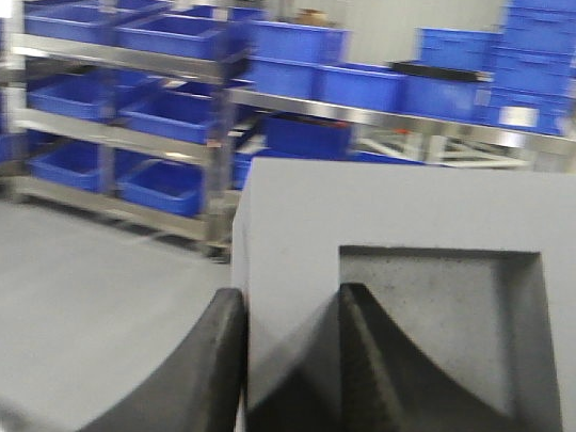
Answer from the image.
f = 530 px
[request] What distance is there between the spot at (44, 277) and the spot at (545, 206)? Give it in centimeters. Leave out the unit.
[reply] 248.3
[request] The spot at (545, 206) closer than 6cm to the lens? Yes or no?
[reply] No
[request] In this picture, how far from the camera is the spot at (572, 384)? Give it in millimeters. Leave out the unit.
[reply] 116
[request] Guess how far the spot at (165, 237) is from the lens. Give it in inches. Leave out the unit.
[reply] 112.2
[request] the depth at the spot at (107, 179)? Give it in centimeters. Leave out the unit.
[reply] 286.0
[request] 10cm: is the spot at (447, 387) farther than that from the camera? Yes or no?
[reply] No
